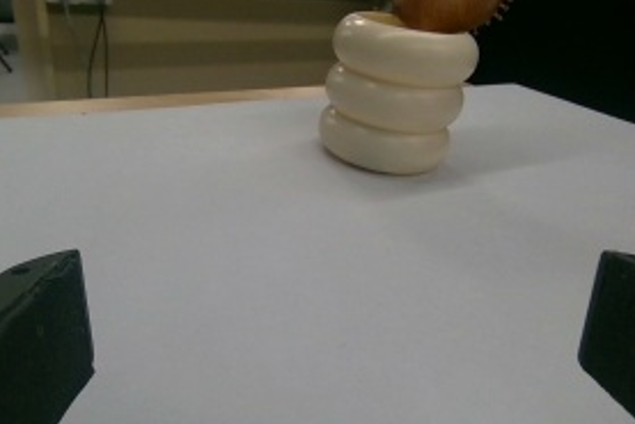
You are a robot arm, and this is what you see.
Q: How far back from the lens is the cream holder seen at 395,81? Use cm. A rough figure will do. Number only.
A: 33
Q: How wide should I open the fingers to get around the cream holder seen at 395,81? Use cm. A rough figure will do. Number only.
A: 10
